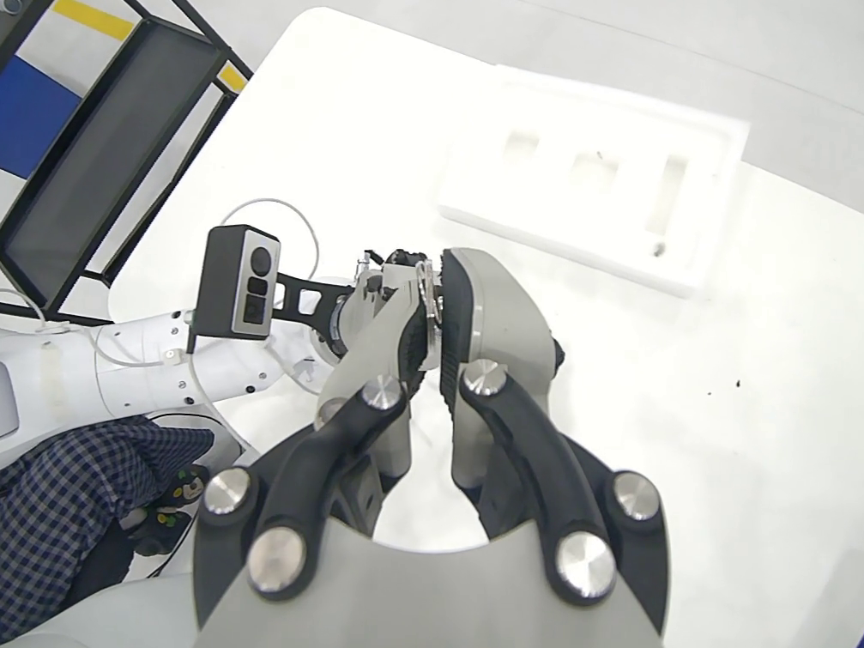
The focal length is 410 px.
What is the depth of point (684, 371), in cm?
42.9
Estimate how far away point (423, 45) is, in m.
0.584
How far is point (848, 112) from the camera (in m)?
1.001
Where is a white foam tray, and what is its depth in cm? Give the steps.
Position in the image: (610, 180)
Opposite edges: (464, 134), (725, 212)
Size in the image = √((725 - 464)² + (212 - 134)²) = 272 px
Physical size ≈ 31.1 cm
Distance = focal length × physical size / size in the image = 410 × 31.1 / 272 = 46.9 cm
